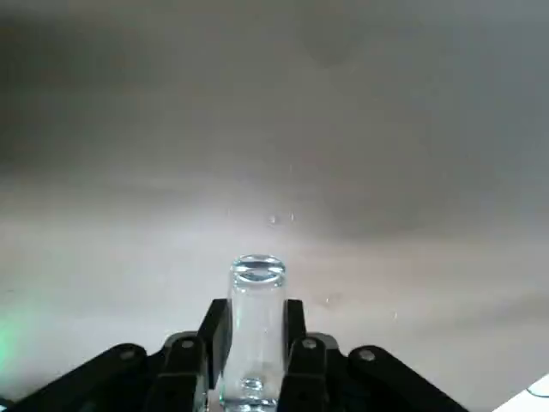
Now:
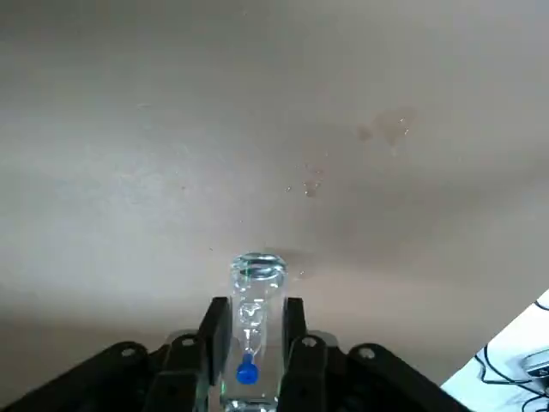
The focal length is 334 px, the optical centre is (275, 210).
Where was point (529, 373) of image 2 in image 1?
out of view
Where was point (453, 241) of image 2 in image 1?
[413, 352]
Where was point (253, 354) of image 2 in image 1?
moved
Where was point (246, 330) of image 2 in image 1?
moved
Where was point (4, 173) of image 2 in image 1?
[46, 327]
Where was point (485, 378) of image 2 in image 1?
out of view
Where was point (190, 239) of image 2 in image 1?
hidden
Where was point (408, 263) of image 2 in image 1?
hidden
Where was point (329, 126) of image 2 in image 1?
hidden
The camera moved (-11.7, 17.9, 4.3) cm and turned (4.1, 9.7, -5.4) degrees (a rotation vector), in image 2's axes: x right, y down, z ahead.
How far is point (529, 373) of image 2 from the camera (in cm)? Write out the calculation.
In image 1: out of view, so can't triangulate
Estimated depth ~ 57.8 cm
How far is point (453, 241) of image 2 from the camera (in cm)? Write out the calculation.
In image 1: (413, 352)
Lens distortion: small
With the camera's turn undone = (413, 352) rotated by (-4.1, -9.7, 5.4) degrees = (340, 383)
Parallax in y = 383 - 241 = 142 px
Pixels from centre = 383 - 210 = 173 px
Depth = (focal length * move down - pixels from centre * move ahead) / parallax = (334 * 17.9 - 173 * 4.3) / 142 = (5978.6 - 743.9) / 142 = 5234.7 / 142 = 36.9 cm
